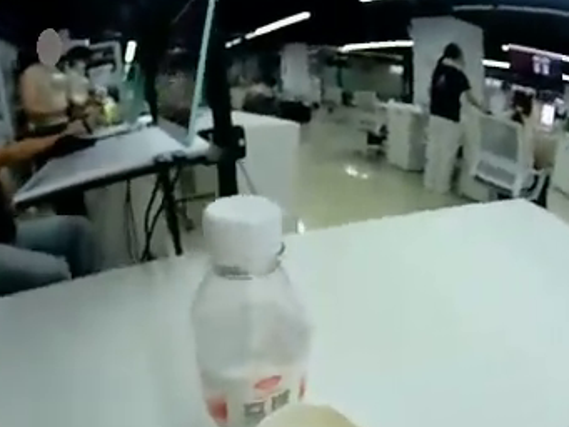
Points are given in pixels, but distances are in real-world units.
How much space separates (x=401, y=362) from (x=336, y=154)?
4.510m

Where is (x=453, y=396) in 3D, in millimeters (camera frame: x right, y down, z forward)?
(159, 148, 258)

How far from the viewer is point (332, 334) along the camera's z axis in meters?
0.337

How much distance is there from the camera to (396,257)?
1.613 ft

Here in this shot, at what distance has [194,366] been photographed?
0.948 feet

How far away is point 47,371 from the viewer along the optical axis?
10.32 inches

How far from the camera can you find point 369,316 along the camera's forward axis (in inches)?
14.45

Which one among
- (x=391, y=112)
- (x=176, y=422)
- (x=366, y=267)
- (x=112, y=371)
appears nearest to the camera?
(x=176, y=422)

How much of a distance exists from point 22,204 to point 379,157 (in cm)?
456.2

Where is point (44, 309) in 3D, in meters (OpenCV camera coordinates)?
(-0.303, 0.114, 0.360)

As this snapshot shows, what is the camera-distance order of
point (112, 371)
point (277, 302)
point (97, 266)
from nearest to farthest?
point (277, 302)
point (112, 371)
point (97, 266)

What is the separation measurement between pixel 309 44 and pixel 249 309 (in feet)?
17.208

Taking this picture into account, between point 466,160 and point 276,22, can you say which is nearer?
point 466,160

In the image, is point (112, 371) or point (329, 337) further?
point (329, 337)

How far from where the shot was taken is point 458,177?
3278 millimetres

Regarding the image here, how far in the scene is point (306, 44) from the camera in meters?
4.738

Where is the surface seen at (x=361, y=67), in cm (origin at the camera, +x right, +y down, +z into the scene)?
(115.3, -207.3, 463.2)

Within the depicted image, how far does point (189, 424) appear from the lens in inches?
8.98

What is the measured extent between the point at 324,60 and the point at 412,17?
4.861 feet

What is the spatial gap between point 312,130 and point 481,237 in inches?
177.63

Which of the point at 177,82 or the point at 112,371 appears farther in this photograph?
the point at 177,82

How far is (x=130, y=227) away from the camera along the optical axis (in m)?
1.592

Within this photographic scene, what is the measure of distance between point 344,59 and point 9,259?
4785mm
